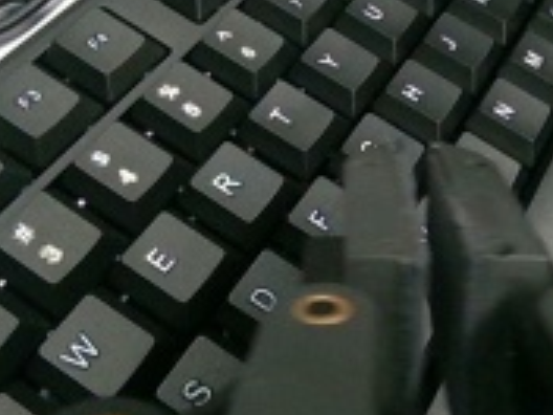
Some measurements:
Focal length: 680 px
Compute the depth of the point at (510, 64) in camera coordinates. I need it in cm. About 15.4 cm.
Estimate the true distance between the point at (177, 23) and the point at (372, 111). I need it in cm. About 4.7 cm.
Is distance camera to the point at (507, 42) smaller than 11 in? Yes.
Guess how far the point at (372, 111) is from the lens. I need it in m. About 0.147 m.
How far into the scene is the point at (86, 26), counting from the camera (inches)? About 5.7 in.
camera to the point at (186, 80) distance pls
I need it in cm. About 14.1 cm.
